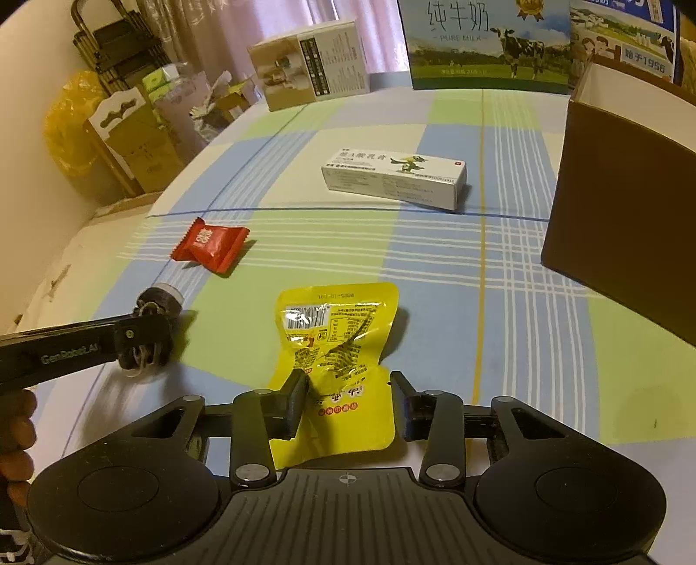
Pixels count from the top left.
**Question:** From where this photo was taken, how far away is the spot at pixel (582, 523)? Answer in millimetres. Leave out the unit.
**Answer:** 35

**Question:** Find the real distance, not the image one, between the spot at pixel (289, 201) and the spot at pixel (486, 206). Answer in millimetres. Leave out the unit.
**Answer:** 184

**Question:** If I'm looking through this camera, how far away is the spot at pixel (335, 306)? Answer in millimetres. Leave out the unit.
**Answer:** 165

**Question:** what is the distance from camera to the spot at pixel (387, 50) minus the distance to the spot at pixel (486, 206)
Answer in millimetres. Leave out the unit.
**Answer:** 864

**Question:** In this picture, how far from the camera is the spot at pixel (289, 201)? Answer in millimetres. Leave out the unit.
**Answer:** 307

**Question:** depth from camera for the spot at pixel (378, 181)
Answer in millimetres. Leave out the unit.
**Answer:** 267

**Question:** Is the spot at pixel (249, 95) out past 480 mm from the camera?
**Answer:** yes

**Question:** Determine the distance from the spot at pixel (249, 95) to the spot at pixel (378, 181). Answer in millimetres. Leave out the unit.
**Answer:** 927

